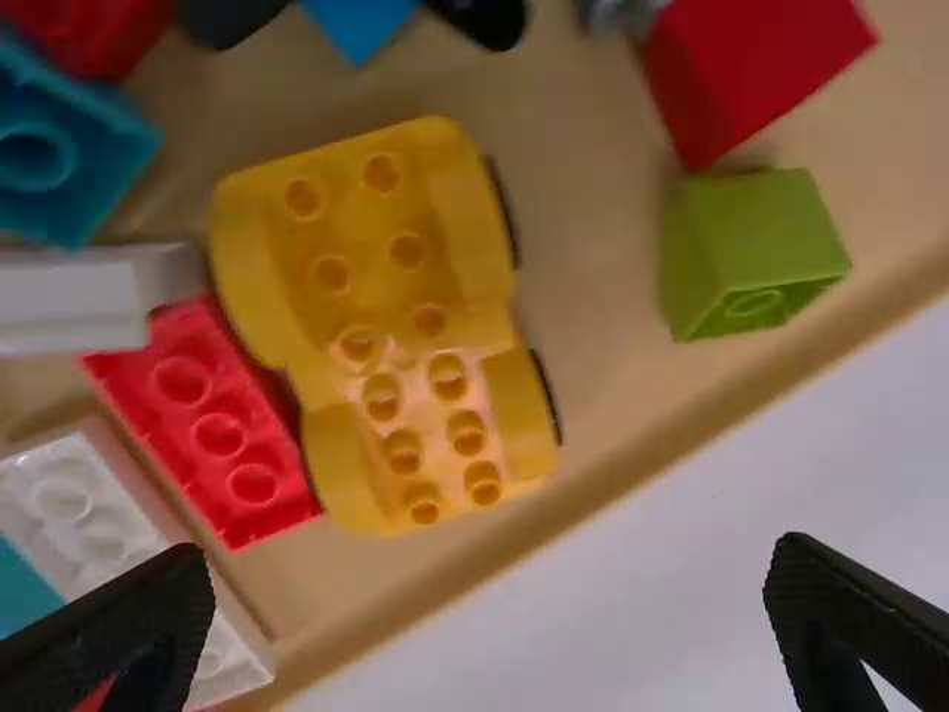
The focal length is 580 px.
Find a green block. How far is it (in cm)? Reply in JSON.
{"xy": [749, 252], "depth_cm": 13.2}
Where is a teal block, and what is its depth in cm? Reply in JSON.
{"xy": [67, 149], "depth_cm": 10.6}
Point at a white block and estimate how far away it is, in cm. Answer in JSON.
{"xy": [111, 519], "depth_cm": 14.5}
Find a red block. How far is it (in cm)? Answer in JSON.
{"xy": [742, 67], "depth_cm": 11.4}
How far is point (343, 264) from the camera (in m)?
0.119
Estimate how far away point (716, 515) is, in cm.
19.7
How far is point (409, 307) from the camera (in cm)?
12.4
